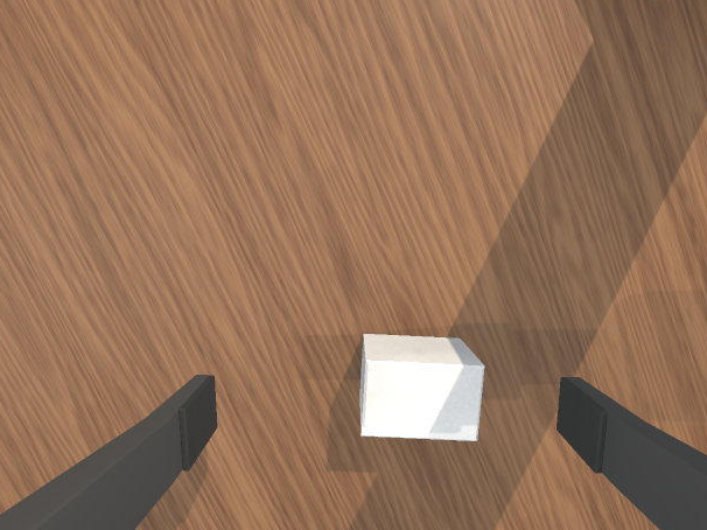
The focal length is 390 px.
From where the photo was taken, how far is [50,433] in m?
0.159

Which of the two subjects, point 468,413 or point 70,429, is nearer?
point 468,413

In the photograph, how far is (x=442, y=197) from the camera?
14.8 cm

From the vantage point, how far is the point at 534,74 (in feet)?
0.468

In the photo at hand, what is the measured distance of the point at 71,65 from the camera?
0.468ft

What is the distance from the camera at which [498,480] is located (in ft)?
0.530

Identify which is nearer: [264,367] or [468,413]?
[468,413]

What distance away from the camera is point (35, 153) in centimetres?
14.6

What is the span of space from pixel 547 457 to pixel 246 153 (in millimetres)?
171

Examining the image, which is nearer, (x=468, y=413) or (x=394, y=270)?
(x=468, y=413)

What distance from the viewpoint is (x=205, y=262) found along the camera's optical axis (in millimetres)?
151

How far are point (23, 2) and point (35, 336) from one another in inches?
4.79

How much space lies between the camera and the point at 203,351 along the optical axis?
0.509 feet

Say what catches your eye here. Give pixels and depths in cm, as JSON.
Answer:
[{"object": "block", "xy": [420, 388], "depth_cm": 12.4}]

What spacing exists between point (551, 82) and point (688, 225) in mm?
77

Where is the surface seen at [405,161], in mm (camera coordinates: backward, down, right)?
(-146, -39, 19)

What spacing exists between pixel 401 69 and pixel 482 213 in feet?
0.199

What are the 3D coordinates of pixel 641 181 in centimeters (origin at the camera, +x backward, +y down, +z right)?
(-14.7, -3.2, 10.9)
